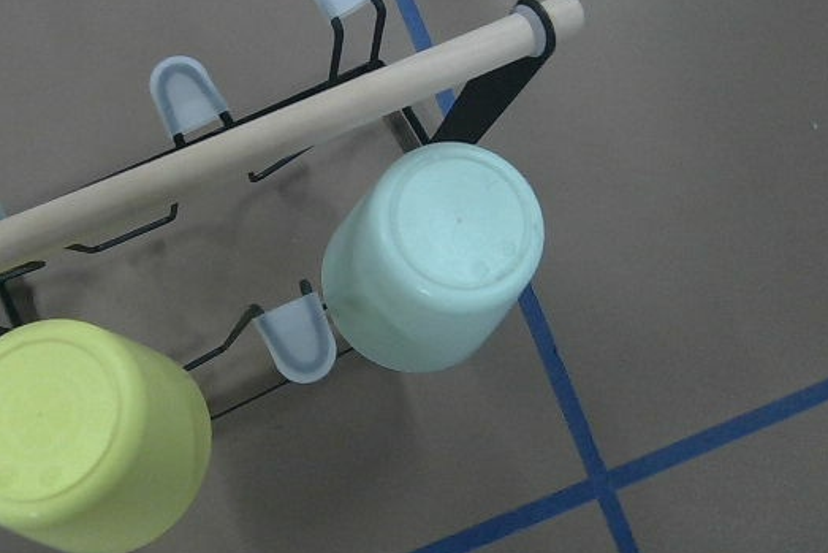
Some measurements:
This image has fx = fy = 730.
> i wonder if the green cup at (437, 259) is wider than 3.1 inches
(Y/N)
N
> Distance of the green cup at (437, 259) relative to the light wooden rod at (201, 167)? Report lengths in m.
about 0.079 metres
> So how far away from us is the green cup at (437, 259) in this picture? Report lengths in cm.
about 23.0 centimetres
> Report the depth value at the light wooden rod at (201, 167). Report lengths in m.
about 0.209 metres
